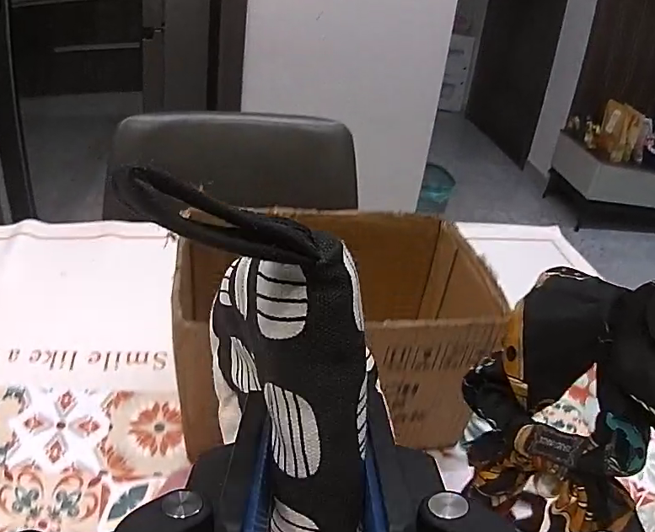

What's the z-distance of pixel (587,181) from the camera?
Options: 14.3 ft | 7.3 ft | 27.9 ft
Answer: 7.3 ft
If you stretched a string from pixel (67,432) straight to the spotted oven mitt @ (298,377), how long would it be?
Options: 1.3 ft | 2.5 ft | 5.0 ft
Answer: 1.3 ft
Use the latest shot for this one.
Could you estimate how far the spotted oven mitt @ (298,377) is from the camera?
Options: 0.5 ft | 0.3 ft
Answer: 0.3 ft
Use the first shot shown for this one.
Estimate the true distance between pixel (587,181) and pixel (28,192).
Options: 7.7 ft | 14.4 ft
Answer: 7.7 ft
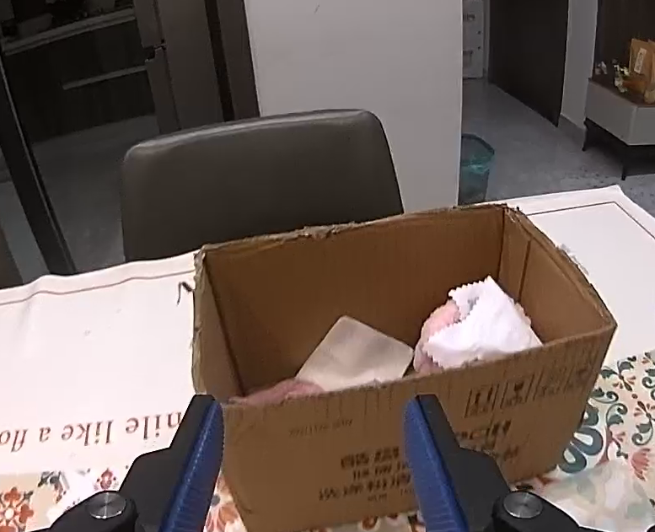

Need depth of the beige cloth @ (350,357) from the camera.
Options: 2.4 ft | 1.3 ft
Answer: 1.3 ft
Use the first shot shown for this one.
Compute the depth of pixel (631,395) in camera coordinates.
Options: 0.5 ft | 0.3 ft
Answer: 0.5 ft
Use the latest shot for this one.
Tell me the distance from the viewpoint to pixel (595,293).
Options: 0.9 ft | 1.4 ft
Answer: 0.9 ft
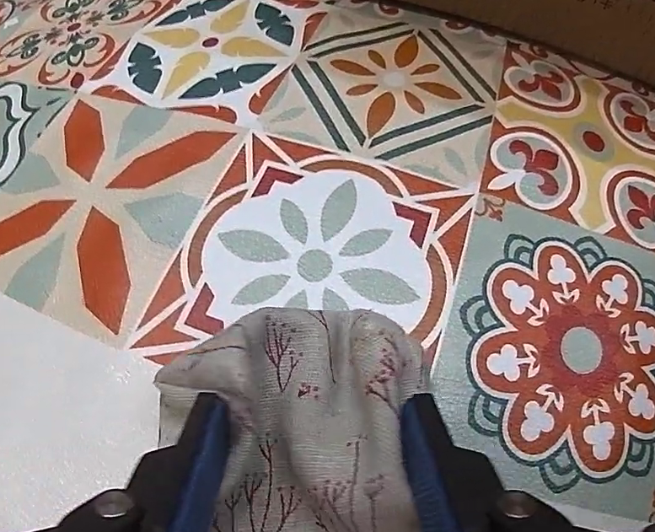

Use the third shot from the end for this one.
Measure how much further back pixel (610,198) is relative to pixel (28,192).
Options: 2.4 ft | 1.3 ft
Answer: 2.4 ft
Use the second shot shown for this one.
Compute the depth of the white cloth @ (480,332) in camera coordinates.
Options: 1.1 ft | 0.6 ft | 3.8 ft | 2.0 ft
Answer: 1.1 ft
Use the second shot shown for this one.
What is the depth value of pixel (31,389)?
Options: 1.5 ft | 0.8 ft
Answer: 1.5 ft
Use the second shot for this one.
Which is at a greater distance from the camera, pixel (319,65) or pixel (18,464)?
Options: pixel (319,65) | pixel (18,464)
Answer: pixel (319,65)
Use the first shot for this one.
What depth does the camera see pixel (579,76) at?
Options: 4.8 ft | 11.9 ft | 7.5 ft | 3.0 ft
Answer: 7.5 ft
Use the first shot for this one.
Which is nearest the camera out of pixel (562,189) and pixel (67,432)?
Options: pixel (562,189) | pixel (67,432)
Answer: pixel (67,432)
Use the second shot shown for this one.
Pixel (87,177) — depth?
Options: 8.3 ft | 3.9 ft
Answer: 8.3 ft
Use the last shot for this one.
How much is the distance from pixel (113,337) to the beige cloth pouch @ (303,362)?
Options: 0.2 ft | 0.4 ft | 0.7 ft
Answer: 0.2 ft
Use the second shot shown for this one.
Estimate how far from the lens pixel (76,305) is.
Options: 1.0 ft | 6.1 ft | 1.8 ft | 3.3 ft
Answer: 1.8 ft
